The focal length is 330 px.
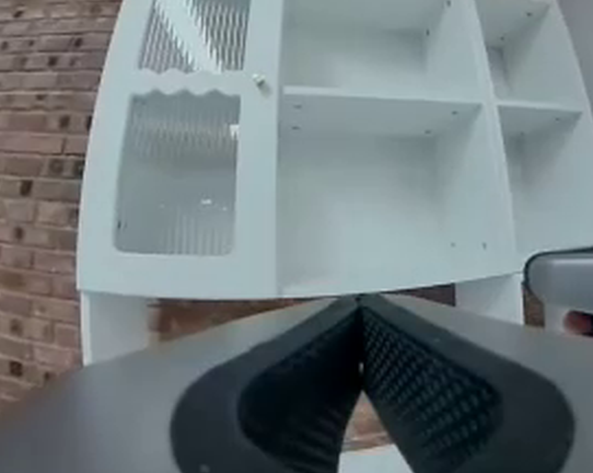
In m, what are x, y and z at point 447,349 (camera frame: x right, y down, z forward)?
(0.036, 0.030, 0.081)

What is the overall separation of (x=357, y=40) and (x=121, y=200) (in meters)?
0.656

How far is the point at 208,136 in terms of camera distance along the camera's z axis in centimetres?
49.7

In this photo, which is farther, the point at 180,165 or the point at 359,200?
the point at 359,200

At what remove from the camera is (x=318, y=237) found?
2.409 ft

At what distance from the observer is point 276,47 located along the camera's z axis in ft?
1.567

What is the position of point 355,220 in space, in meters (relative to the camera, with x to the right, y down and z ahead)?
(0.130, -0.034, 0.739)

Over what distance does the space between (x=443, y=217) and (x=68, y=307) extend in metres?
0.915

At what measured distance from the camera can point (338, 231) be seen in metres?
0.737

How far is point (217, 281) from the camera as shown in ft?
1.598

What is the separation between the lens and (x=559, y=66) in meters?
0.565

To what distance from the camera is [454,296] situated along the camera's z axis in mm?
778

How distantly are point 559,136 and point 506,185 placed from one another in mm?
296

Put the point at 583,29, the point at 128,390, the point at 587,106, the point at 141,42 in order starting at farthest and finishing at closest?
the point at 583,29
the point at 587,106
the point at 141,42
the point at 128,390

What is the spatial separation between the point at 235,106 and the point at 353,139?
1.114ft

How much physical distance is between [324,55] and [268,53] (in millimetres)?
311

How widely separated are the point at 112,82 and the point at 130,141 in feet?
0.345

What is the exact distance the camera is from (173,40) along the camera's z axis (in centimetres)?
48.3

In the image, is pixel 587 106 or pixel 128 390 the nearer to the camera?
pixel 128 390

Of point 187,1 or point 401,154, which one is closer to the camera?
point 187,1

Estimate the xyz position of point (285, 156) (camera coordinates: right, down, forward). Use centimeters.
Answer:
(-2.7, -17.3, 72.3)

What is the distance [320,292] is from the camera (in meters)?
0.511

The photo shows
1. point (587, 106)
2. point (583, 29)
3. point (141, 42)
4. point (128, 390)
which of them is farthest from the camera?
point (583, 29)
